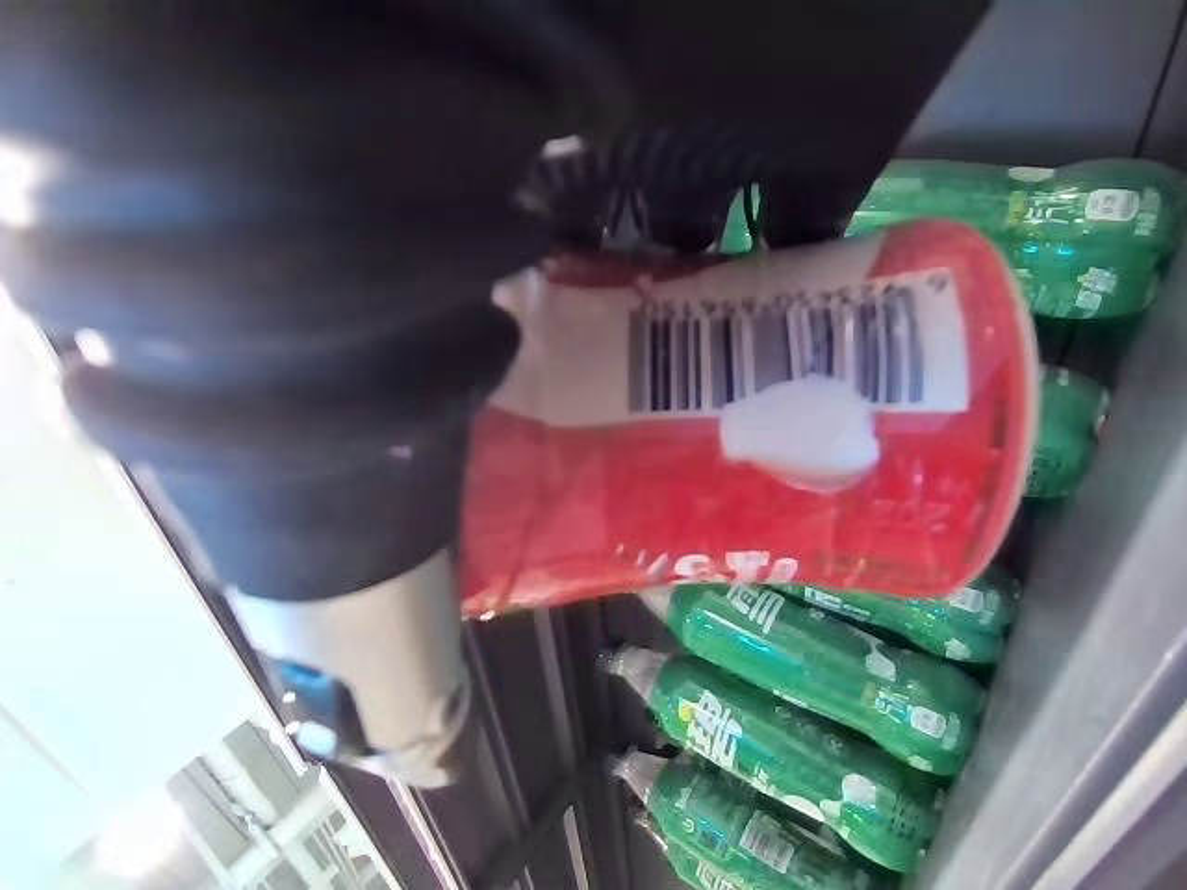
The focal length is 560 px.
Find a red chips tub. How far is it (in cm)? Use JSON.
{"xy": [742, 427], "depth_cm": 8.2}
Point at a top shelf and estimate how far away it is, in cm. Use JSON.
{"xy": [1095, 742], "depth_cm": 12.4}
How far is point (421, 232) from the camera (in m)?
0.05
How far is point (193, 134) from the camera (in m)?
0.04
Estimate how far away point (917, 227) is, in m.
0.09
